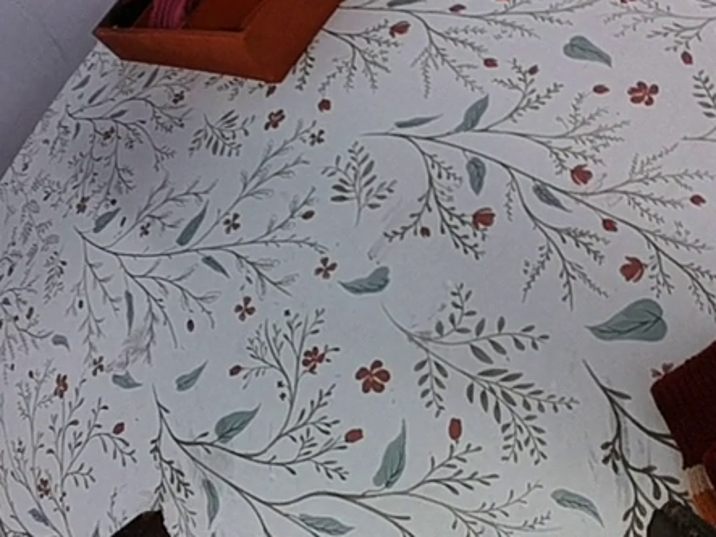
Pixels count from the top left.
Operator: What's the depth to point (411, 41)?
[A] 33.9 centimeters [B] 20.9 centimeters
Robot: A
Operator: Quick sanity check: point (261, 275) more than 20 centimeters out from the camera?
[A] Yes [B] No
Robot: A
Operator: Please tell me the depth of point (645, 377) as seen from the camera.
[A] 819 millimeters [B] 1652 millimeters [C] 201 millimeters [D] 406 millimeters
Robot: C
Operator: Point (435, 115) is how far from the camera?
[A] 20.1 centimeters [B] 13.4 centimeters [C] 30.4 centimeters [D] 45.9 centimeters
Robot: C
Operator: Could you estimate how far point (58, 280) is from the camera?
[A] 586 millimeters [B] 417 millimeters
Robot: B
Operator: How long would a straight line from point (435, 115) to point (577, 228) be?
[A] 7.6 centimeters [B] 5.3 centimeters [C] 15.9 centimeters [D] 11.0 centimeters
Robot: D
